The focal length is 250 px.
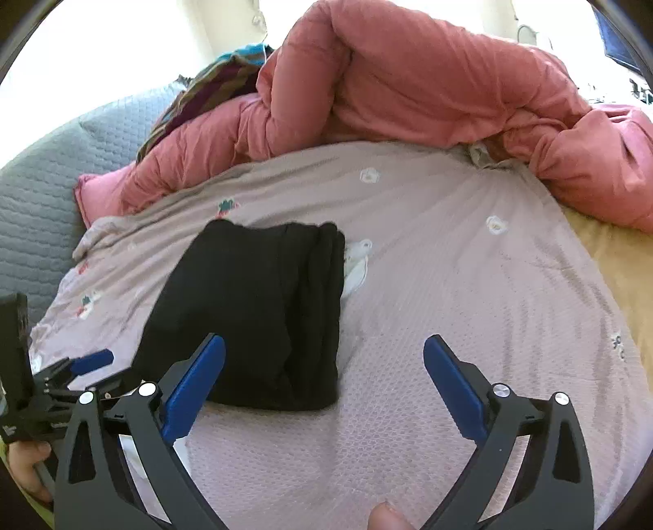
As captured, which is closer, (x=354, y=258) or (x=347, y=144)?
(x=354, y=258)

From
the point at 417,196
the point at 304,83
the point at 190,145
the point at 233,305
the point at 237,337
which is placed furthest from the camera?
the point at 190,145

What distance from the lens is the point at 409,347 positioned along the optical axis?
0.193 meters

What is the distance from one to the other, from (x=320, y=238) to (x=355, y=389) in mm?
166

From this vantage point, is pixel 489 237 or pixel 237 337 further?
pixel 489 237

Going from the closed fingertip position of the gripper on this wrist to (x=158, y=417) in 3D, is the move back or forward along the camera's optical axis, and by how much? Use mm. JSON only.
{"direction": "back", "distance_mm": 75}

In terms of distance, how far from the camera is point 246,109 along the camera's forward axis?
48.9 centimetres

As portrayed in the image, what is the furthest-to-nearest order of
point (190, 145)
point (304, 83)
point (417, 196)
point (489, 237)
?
point (190, 145) > point (304, 83) > point (417, 196) > point (489, 237)

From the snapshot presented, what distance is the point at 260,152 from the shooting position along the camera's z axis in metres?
0.498

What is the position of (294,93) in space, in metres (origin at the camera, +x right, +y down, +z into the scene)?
(-0.059, -0.345, 0.406)

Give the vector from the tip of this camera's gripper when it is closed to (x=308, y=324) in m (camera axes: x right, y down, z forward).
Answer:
(-0.014, 0.009, 0.070)

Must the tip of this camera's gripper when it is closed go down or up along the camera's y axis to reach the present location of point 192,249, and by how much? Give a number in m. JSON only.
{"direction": "up", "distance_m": 0.060}

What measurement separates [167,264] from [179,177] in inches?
11.01

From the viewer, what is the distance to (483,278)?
21.8 centimetres

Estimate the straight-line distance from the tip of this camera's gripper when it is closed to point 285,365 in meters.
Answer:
0.063

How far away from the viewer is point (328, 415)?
0.168 meters

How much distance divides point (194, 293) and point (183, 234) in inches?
11.11

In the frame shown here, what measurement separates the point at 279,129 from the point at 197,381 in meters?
0.495

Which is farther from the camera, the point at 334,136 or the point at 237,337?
the point at 334,136

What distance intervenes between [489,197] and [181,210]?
2.128 ft

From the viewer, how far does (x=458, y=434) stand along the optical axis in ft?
0.417

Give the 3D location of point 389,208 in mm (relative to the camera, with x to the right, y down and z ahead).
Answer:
(93, -85, 340)

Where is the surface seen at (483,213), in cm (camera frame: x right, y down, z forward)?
(21.5, -7.5, 28.5)

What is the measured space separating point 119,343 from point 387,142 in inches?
24.29

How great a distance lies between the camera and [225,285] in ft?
0.735

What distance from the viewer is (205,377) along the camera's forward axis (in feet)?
0.289

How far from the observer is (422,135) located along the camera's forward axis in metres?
0.412
